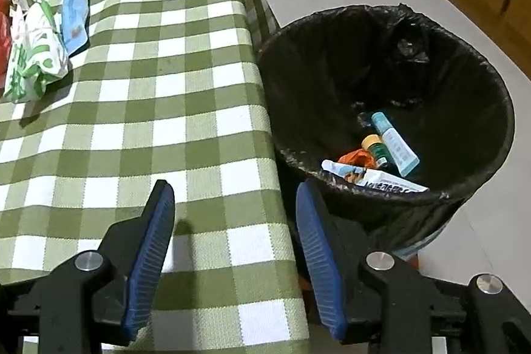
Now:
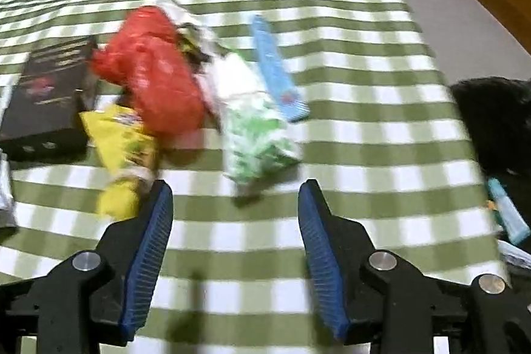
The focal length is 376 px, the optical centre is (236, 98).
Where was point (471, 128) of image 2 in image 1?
[338, 61]
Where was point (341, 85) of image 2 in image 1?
[130, 15]
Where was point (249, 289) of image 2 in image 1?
[13, 190]
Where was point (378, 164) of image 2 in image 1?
[142, 77]
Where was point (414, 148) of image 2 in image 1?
[184, 58]
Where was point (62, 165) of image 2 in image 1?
out of view
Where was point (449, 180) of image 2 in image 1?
[215, 82]
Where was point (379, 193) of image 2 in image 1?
[137, 100]
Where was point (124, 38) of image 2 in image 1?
out of view
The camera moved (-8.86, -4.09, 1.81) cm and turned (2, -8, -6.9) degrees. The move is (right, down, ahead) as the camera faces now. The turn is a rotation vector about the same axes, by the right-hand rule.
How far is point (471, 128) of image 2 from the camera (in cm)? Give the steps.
Match in image 1: (338, 61)
Lens distortion: too large to triangulate
Depth by eye: about 33.5 cm
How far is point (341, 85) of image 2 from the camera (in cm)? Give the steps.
Match in image 1: (130, 15)
Lens distortion: too large to triangulate
Depth by eye: about 21.0 cm
